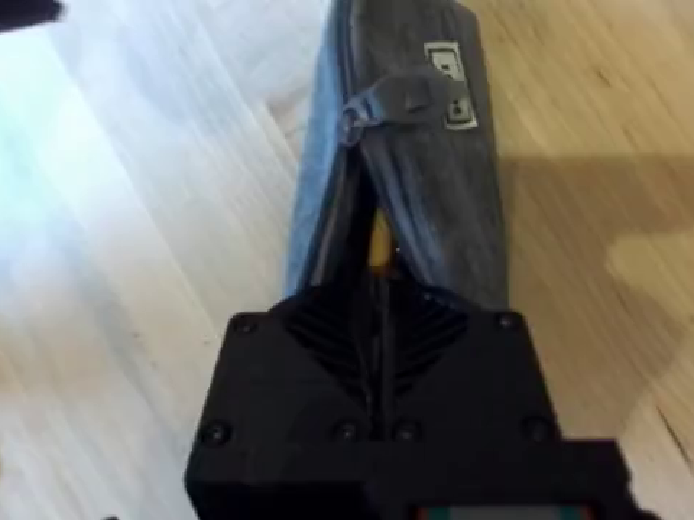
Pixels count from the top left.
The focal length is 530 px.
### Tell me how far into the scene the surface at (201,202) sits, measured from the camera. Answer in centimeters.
29.8cm

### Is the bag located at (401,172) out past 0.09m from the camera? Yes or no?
yes

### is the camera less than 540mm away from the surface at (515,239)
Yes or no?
yes

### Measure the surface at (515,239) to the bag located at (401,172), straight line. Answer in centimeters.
8.9cm

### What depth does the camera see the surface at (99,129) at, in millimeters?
310mm

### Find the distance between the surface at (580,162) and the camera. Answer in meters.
0.247m

